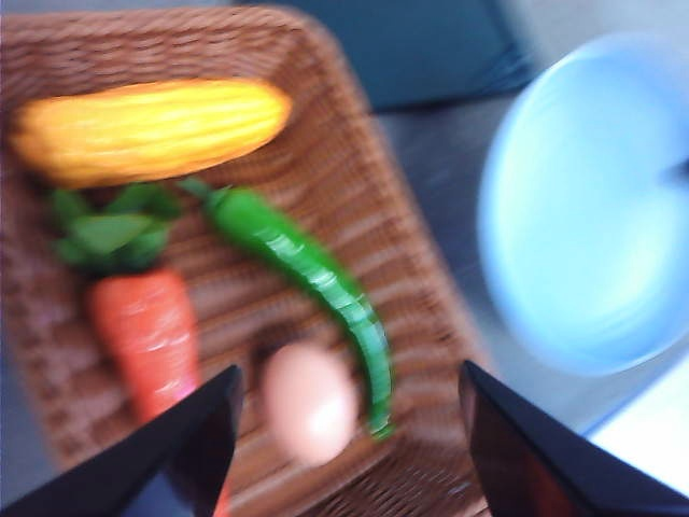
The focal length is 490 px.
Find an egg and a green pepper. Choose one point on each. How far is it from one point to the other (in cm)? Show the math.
Egg: at (307, 387), depth: about 23.8 cm
Green pepper: at (248, 221), depth: about 25.4 cm
Gap in the image plane: about 8.8 cm
Depth gap = 25.4 - 23.8 = 1.6 cm
Straight-line distance = sqrt(gap in the image plane^2 + depth gap^2) = sqrt(8.8^2 + 1.6^2) = 8.9 cm
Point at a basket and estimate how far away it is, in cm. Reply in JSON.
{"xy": [328, 171], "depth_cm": 29.8}
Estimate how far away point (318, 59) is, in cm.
28.6
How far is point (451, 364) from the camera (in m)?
0.277
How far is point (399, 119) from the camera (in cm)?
37.5
